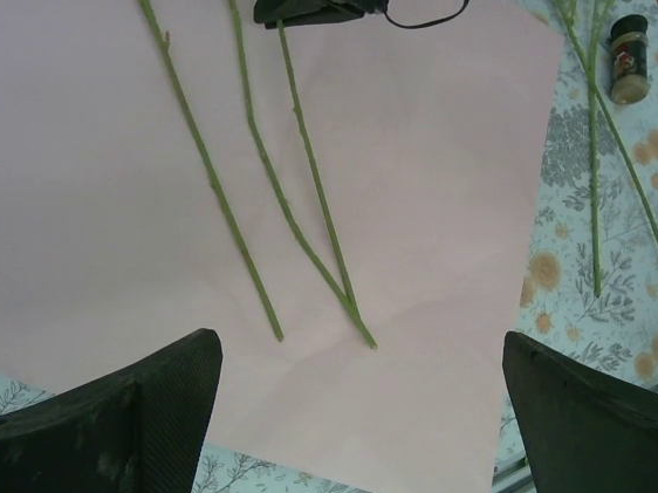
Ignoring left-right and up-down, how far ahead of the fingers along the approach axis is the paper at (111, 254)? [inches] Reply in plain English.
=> In the gripper's forward direction, the gap from the tips to the paper at (111, 254) measures 5.4 inches.
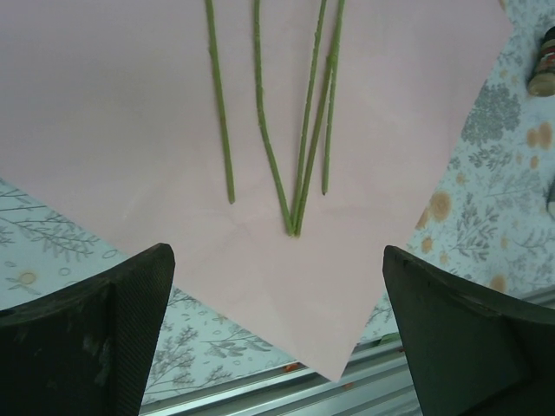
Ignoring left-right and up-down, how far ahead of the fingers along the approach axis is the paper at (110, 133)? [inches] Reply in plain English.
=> In the gripper's forward direction, the gap from the tips to the paper at (110, 133) measures 4.9 inches.
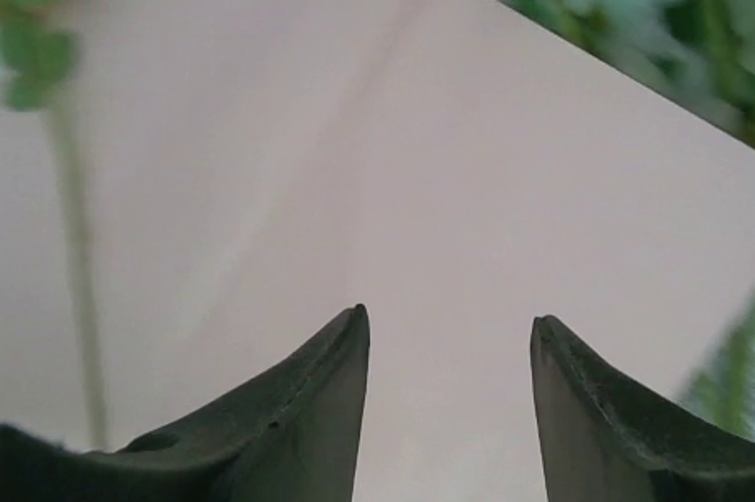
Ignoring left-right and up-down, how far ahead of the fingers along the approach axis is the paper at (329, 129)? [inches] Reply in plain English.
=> In the gripper's forward direction, the gap from the tips to the paper at (329, 129) measures 9.4 inches.
